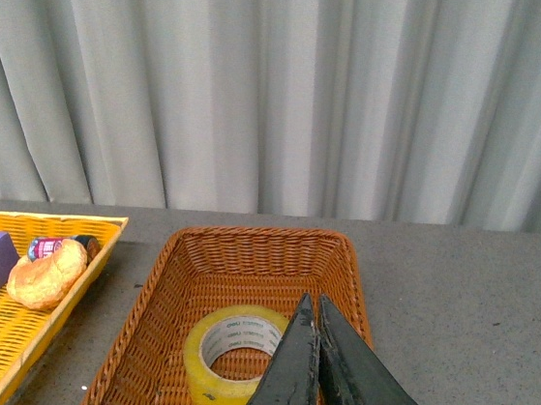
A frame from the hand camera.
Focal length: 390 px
Input: So how far away from us is the point at (425, 135) in this picture, in mm? Number only.
Output: 640
Input: Tell me how far into the scene the point at (419, 219) sits, measured from the camera. Answer in mm. Number only.
Output: 698
Input: Give the depth of the point at (304, 373) relative to the camera. Answer in mm. Number only.
Output: 69
Input: Camera-to-point at (10, 260) range, in mm? Number only.
Output: 523
Input: how far away is the point at (228, 144) from the camera in this shot
Answer in mm. Number only.
Output: 642
